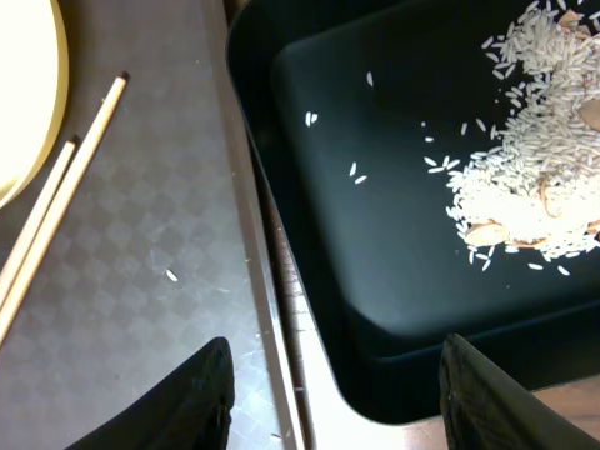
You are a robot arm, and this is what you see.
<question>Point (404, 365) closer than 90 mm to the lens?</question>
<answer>No.</answer>
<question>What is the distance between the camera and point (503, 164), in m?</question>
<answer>Approx. 0.184 m.</answer>
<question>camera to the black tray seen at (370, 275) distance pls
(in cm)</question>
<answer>Approx. 20.5 cm.</answer>
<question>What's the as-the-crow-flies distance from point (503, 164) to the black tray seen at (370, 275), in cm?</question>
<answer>Approx. 8.3 cm.</answer>
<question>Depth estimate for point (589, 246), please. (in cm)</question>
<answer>Approx. 18.7 cm.</answer>
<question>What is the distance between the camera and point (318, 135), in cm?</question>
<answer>Approx. 19.7 cm.</answer>
